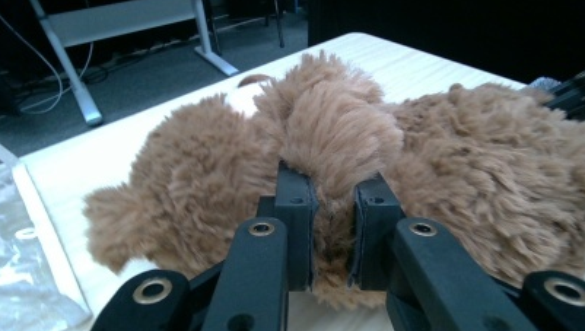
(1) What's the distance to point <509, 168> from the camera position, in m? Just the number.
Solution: 0.116
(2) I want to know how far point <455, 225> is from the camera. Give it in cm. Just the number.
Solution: 10.9
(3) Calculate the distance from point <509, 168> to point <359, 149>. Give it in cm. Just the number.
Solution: 6.5
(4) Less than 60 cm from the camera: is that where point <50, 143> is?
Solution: No
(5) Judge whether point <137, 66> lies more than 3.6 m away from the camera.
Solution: No
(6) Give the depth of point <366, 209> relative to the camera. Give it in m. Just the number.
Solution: 0.079
